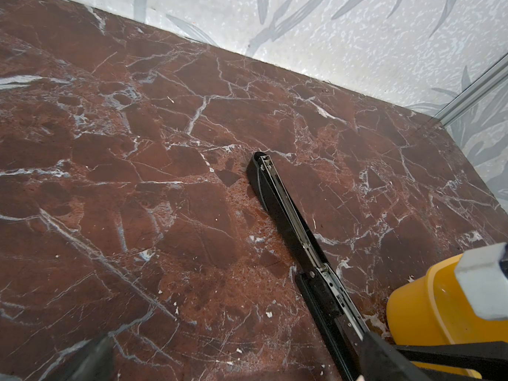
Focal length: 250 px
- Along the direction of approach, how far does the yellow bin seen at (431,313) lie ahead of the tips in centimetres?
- About 9.6 cm.
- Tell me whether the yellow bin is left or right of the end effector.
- Right.
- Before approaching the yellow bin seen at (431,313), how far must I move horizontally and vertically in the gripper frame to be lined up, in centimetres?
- Right by 17.8 cm, then down by 9.5 cm.
